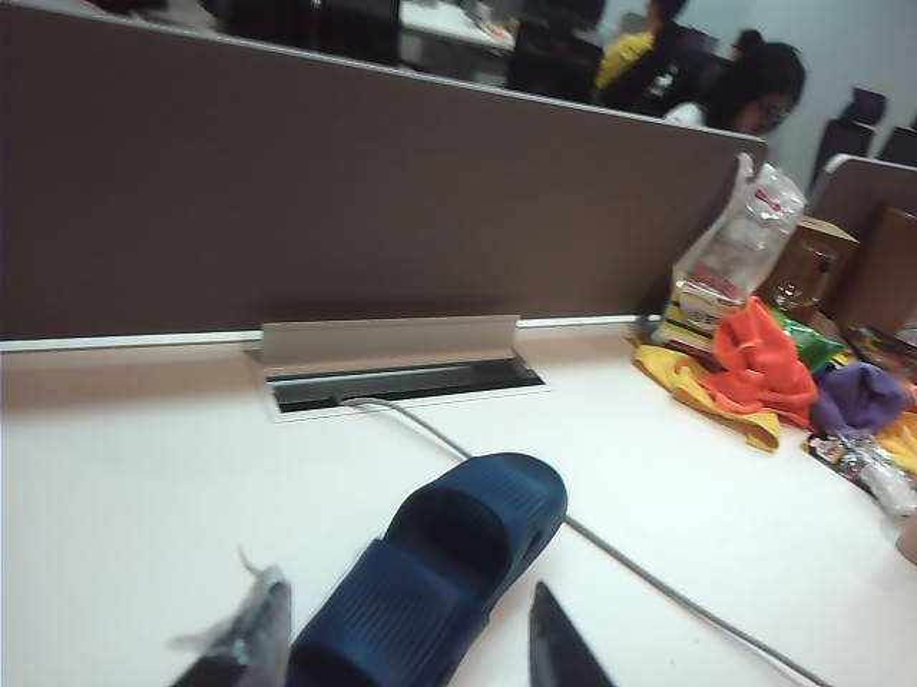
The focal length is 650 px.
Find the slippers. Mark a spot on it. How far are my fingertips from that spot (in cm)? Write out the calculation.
Where the fingertips would meet: at (407, 605), depth ≈ 9.5 cm
Slippers: at (430, 571), depth ≈ 49.3 cm
Forward = object depth − fingertip depth = 49.3 − 9.5 = 39.8 cm
Right of the fingertips ≈ -2.1 cm
Down from the fingertips ≈ 13.4 cm
Distance = √(forward² + right² + down²) = √(39.8² + (-2.1)² + 13.4²) = 42.0 cm
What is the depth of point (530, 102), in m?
0.756
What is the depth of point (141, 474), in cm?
59.7
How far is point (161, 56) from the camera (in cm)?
56.0
